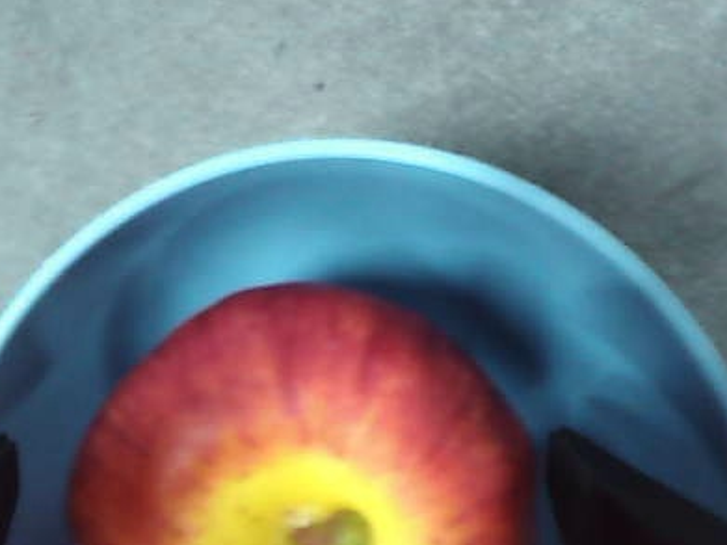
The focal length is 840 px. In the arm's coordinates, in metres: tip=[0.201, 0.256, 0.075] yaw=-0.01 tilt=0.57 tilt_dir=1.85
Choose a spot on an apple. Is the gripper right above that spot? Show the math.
Apple: pixel (302, 484)
Where the gripper would land: (289, 459)
Gap right in the picture ≈ 0.003 m
Gap up in the picture ≈ -0.002 m
Picture right, in the arm's axes = (cos(yaw), sin(yaw)) = (cos(-0.01), sin(-0.01)) = (1.000, -0.010)
Picture up, in the arm's axes = (-sin(yaw), cos(yaw)) = (0.010, 1.000)
Move = gap right · picture right + gap up · picture up = 0.003 · (1.000, -0.010) + (-0.002) · (0.010, 1.000) = (0.003, -0.002) m
New position = tip + move = (0.201, 0.256) + (0.003, -0.002) = (0.204, 0.254) m
Length of the move = √(0.003² + (-0.002)²) = 0.004 m
Lined up (within 0.02 m)? 0.004 < 0.02, so yes
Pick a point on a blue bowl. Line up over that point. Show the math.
Blue bowl: pixel (592, 348)
Where the gripper would land: (289, 459)
Gap right in the picture ≈ 0.046 m
Gap up in the picture ≈ 0.018 m
Picture right, in the arm's axes = (cos(yaw), sin(yaw)) = (cos(-0.01), sin(-0.01)) = (1.000, -0.010)
Picture up, in the arm's axes = (-sin(yaw), cos(yaw)) = (0.010, 1.000)
Move = gap right · picture right + gap up · picture up = 0.046 · (1.000, -0.010) + 0.018 · (0.010, 1.000) = (0.046, 0.018) m
New position = tip + move = (0.201, 0.256) + (0.046, 0.018) = (0.247, 0.274) m
Length of the move = √(0.046² + 0.018²) = 0.049 m
Lined up to begin with (within 0.02 m)? 0.049 ≥ 0.02, so no
